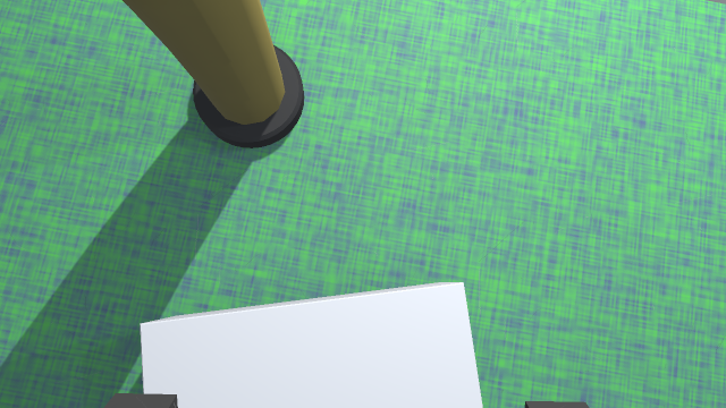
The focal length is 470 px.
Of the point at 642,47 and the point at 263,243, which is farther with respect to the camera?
the point at 642,47

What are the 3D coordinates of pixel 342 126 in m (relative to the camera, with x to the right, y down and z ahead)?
(-0.018, -0.067, 0.406)

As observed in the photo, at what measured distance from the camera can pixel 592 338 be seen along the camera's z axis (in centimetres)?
38.8

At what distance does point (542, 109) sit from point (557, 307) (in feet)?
0.56

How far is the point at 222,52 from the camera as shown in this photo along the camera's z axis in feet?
0.82

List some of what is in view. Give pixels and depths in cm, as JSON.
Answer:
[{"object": "box", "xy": [320, 353], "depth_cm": 30.7}]

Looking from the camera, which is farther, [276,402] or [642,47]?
[642,47]

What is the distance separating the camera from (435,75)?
0.42 m

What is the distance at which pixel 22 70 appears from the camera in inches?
15.75

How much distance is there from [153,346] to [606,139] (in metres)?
0.40

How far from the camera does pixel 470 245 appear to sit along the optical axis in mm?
395

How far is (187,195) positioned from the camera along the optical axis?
1.280ft

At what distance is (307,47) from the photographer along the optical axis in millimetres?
416

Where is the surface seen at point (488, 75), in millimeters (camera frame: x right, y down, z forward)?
(112, -115, 420)

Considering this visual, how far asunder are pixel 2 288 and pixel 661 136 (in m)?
0.57

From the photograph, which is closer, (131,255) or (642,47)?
(131,255)

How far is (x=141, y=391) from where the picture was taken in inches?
14.34

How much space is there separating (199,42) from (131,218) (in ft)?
0.69
